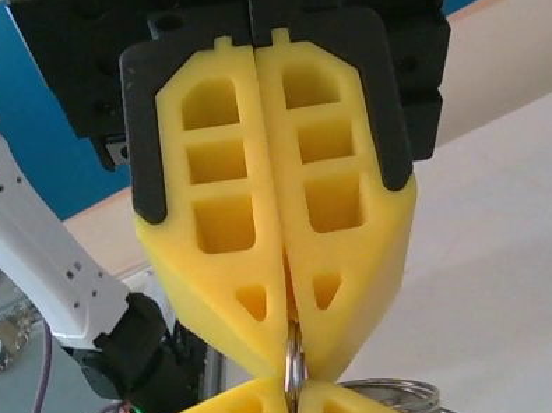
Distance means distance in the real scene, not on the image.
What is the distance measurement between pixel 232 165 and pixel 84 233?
0.79 metres

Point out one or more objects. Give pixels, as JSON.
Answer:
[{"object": "keyring", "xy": [294, 366]}]

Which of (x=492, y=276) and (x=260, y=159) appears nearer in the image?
(x=260, y=159)

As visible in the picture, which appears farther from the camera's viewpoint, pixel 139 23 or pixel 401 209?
pixel 139 23

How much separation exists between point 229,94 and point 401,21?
5.8cm

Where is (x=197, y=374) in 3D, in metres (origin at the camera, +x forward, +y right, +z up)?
(0.591, -0.084, -0.181)

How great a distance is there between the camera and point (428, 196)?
2.114 ft

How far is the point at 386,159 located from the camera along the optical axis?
97mm

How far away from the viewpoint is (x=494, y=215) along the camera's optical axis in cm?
56.4

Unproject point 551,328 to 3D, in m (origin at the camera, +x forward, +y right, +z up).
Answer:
(0.433, 0.221, -0.098)

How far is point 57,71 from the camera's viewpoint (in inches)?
5.04

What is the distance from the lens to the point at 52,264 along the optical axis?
1.539 feet

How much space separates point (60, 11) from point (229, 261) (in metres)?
0.07

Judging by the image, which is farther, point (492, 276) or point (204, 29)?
point (492, 276)

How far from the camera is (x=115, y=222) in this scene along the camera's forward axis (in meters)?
0.83

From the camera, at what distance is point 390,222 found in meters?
0.09

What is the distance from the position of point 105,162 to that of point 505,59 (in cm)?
68.2

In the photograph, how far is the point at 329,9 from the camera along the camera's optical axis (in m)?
0.11
